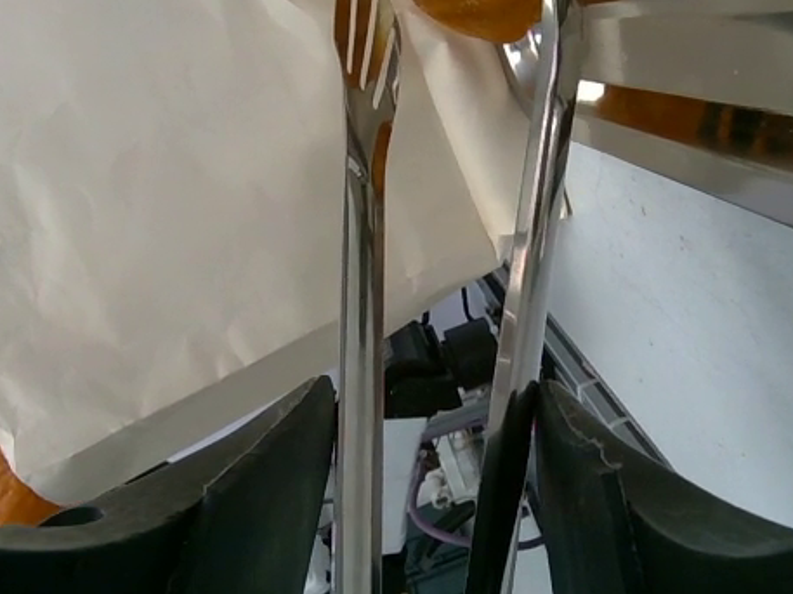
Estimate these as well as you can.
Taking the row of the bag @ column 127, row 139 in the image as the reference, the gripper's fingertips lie below it.
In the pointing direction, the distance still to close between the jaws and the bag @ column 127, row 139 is 160 millimeters.
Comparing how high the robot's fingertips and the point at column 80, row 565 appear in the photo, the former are higher.
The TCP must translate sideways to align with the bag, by 139 millimeters left.
